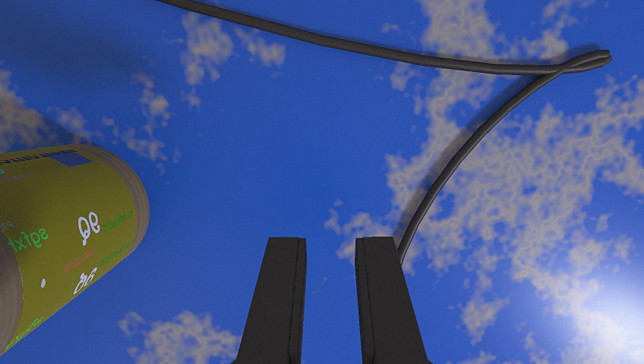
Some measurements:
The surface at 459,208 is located 4.0 inches from the end effector's fingertips.
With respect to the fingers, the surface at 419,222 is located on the right.
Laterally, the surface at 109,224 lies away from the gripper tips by 3.6 inches left.
